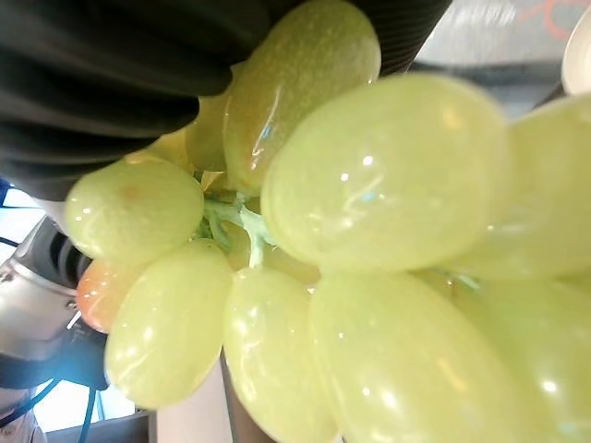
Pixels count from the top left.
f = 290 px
Tell me how far into the scene pixel (159, 358) sits, measured from the camera. [mm] Reply in plain English.
From the lens, pixel (159, 358) is about 75 mm away.
What's the z-distance of pixel (138, 401) from the camera in mm? Reply in plain English.
The distance between the lens and pixel (138, 401) is 79 mm.
How far away does pixel (42, 185) sit from the point where this was shot in mm? Reply in plain English.
Along the camera's viewing axis, pixel (42, 185) is 66 mm out.
Could you check which is nearer to the camera, pixel (28, 321) or pixel (160, 223)? Reply in plain English.
Of pixel (160, 223) and pixel (28, 321), the one nearer the lens is pixel (160, 223).
How far off is pixel (285, 197) from whoever took this picture in mm? Reply in plain English.
The distance between the lens and pixel (285, 197) is 66 mm.
What's the depth of pixel (379, 69) in this frame in mm? Reply in plain English.
Pixel (379, 69) lies at roughly 66 mm from the camera.
Based on this photo, what's the distance between pixel (285, 197) and pixel (160, 223) in mm? Reply in plain English.
Straight-line distance, pixel (285, 197) to pixel (160, 223): 33 mm.
distance pixel (138, 401) and pixel (28, 321)
[mm] Reply in plain English.
The segment joining pixel (138, 401) and pixel (28, 321) has a length of 152 mm.
